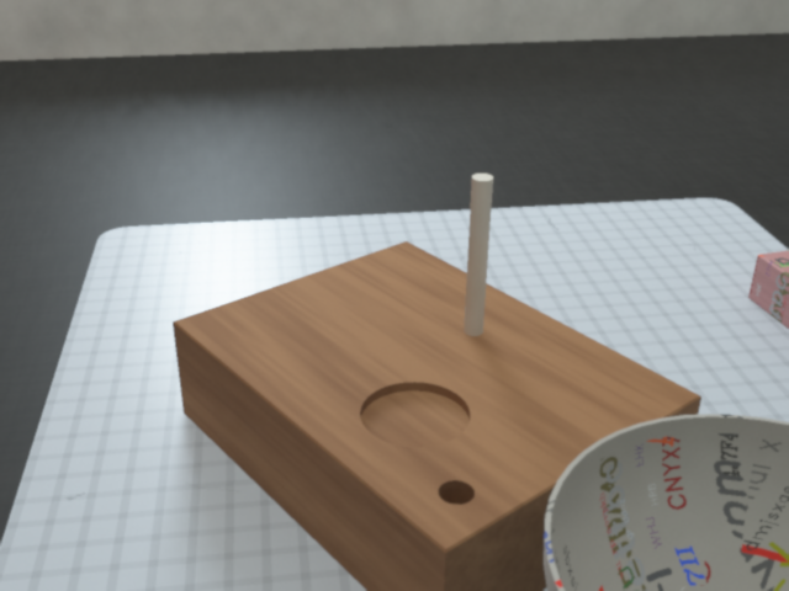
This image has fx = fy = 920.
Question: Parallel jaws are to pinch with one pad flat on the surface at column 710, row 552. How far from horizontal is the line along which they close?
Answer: 40 degrees.

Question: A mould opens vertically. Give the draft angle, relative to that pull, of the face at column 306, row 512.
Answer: 0 degrees.

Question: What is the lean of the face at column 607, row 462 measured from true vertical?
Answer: 7 degrees.

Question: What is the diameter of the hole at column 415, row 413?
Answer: 3 cm.

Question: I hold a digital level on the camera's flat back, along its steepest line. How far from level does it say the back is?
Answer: 61 degrees.

